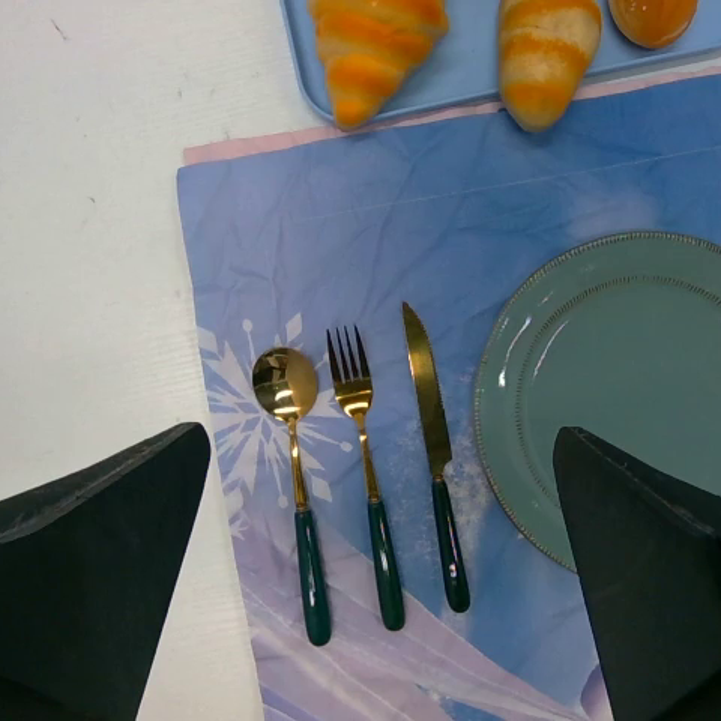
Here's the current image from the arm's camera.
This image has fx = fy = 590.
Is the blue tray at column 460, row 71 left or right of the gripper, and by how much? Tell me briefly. About 1.6 in right, I think.
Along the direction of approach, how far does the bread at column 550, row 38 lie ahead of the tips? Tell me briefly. Estimated 11.1 in.
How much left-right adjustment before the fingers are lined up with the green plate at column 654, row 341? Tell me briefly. Just about 6.4 in right.
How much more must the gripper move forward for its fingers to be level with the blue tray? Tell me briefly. Roughly 12.2 in ahead of the tips.
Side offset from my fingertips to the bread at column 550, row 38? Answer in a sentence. It's 3.5 in right.
